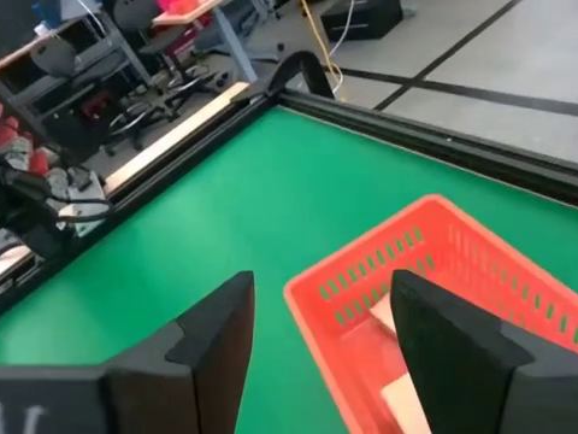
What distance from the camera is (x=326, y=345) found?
21.6 centimetres

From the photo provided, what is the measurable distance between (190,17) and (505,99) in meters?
1.520

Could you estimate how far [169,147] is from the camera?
1.853 feet

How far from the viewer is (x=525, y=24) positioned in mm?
1949

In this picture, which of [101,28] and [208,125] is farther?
[101,28]

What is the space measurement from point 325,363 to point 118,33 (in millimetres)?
3782

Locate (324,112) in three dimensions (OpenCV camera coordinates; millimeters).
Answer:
(41, -122, 459)

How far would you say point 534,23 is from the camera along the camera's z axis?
1.926 metres

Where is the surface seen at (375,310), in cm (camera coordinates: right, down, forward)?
(5.2, 5.7, 23.8)

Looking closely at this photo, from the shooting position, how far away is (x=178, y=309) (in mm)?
340

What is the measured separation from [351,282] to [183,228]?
24.3 cm

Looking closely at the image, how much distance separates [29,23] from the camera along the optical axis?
3136 mm

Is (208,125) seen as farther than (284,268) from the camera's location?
Yes

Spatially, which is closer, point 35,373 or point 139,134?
point 35,373

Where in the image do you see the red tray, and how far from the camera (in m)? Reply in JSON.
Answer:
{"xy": [463, 283], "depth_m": 0.240}

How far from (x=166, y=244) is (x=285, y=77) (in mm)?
280

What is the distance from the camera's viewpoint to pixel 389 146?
1.237 feet

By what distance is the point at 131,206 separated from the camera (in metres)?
0.494
